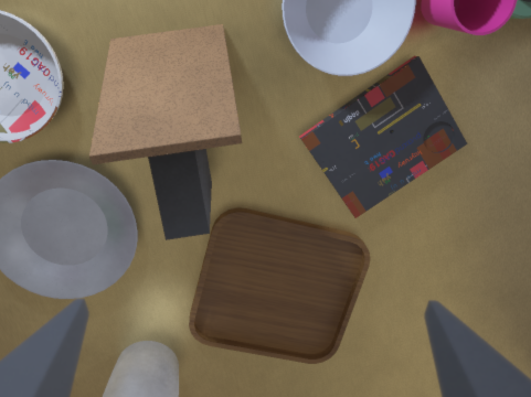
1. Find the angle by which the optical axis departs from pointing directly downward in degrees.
19 degrees
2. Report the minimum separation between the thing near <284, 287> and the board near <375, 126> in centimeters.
2.7 centimeters
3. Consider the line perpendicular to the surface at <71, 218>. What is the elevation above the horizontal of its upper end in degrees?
90 degrees
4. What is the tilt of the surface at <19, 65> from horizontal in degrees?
0 degrees
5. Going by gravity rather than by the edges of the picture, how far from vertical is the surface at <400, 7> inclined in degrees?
33 degrees
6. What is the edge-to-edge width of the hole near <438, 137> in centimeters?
4.3 centimeters
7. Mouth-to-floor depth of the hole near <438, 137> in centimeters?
0.4 centimeters
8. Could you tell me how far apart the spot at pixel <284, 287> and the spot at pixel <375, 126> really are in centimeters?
26.8 centimeters
